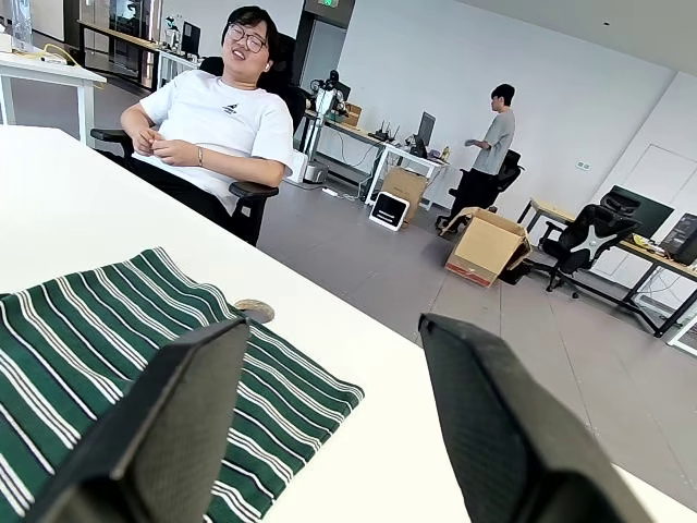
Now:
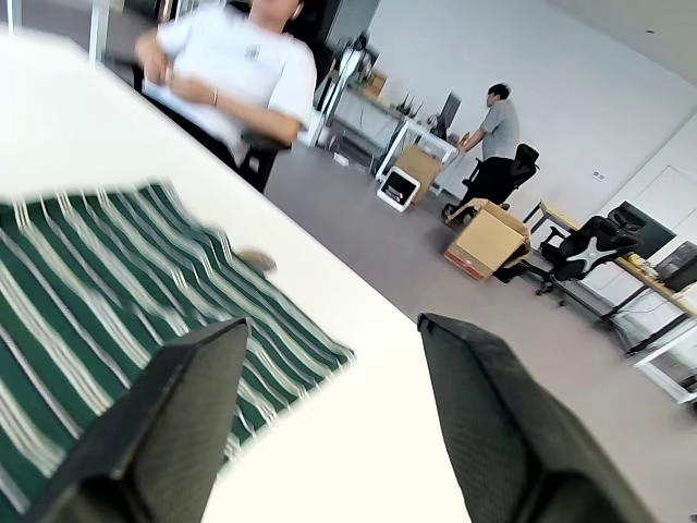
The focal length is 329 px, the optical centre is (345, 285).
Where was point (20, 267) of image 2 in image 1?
[27, 359]
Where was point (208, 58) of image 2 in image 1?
[189, 123]
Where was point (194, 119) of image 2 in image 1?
[183, 181]
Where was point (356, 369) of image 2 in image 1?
[366, 405]
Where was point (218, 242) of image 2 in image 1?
[214, 300]
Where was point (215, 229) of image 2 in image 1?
[210, 288]
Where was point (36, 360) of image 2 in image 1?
[50, 449]
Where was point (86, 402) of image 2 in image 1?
hidden
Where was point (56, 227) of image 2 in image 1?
[58, 313]
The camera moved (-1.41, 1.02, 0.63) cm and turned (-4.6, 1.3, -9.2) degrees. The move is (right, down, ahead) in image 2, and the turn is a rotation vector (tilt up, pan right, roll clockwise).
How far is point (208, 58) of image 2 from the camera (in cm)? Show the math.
In image 1: (189, 123)
Lens distortion: small
Corrected for the turn = (189, 123) rotated by (4.6, -1.3, 9.2) degrees = (204, 62)
Disparity in x = 204 - 208 = -4 px, too small to triangulate
Depth ~ 99.6 cm
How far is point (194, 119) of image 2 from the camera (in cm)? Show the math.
In image 1: (183, 181)
Lens distortion: small
Corrected for the turn = (183, 181) rotated by (4.6, -1.3, 9.2) degrees = (190, 123)
Disparity in x = 190 - 194 = -4 px, too small to triangulate
Depth ~ 100.2 cm
